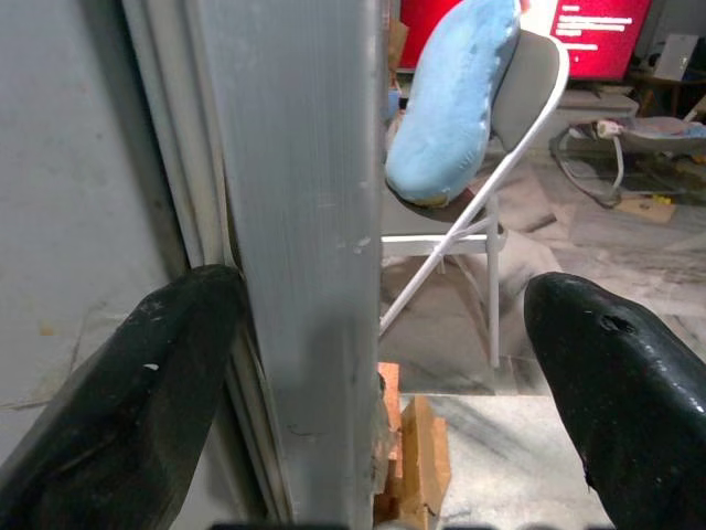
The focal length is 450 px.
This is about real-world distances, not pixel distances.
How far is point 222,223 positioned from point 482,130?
2.754 feet

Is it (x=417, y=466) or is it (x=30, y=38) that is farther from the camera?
(x=417, y=466)

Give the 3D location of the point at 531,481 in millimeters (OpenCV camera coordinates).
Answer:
(350, 431, 888)

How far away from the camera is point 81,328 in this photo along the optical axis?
0.10 meters

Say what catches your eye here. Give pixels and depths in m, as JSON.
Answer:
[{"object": "fridge door", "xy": [305, 253], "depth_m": 0.095}]

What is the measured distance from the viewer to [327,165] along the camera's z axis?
8.8cm

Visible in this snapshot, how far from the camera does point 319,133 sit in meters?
0.08

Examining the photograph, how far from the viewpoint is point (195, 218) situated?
0.294ft

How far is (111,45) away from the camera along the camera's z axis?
0.231 ft

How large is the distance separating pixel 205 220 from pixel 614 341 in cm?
7.6

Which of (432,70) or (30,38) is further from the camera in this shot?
(432,70)

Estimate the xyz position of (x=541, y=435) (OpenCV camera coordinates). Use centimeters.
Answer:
(40.2, 36.9, 96.9)

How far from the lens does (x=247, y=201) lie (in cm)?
8.5

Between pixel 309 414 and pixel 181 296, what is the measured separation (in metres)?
0.06

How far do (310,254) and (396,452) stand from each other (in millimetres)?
720

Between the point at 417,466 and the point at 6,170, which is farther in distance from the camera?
the point at 417,466

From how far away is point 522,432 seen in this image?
3.192 ft

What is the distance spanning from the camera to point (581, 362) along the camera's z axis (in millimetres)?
79
